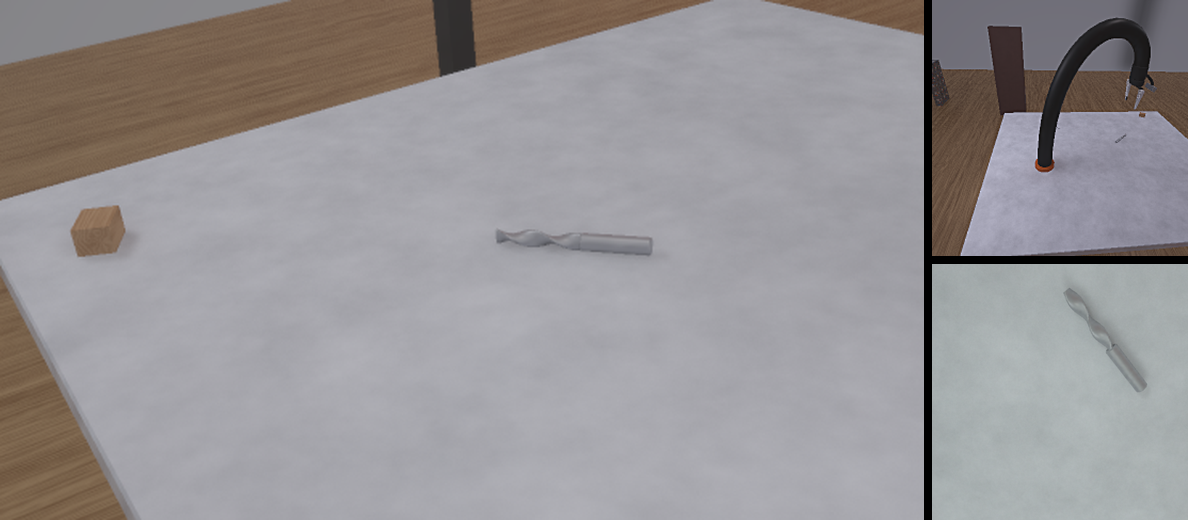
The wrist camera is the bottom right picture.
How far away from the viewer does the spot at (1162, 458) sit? 34.1 cm
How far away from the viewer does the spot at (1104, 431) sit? 33.8 cm
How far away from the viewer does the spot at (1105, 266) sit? 27.8 cm
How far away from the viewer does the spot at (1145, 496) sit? 36.4 cm
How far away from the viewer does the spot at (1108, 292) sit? 28.5 cm
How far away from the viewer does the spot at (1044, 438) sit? 35.2 cm
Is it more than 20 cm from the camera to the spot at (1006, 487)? Yep
